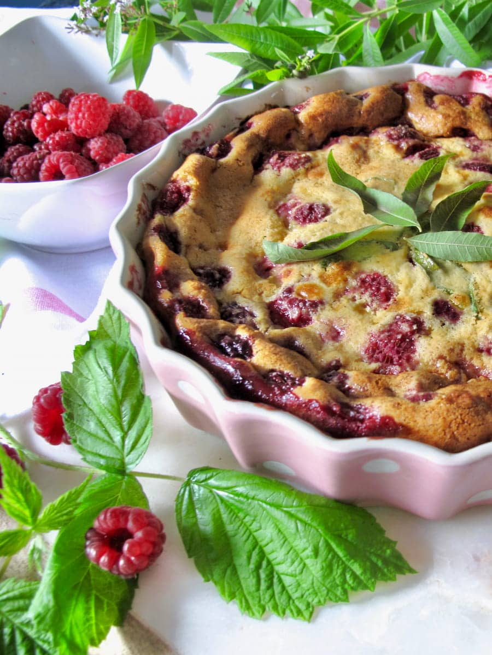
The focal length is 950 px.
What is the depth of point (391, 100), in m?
0.340
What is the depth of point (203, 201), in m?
0.313
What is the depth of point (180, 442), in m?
0.286
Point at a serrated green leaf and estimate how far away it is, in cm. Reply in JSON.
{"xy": [280, 542], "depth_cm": 25.3}
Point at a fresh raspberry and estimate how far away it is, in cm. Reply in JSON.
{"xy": [124, 540], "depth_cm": 25.5}
